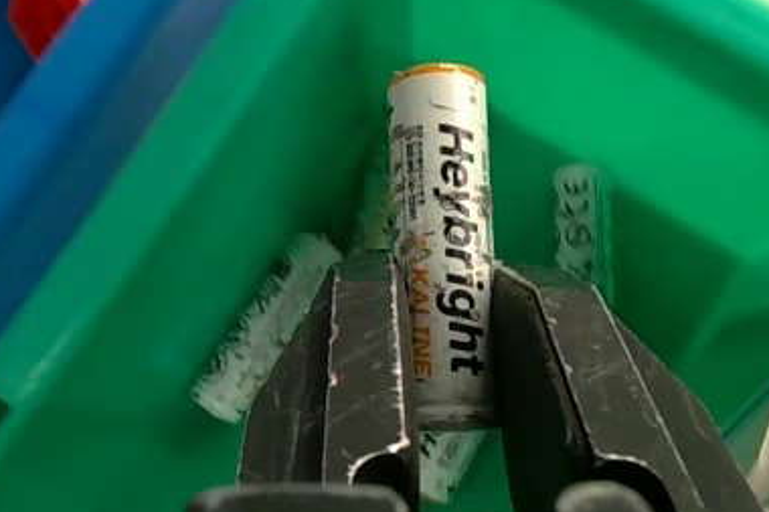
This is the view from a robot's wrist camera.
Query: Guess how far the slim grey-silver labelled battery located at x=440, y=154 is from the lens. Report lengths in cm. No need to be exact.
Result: About 11 cm
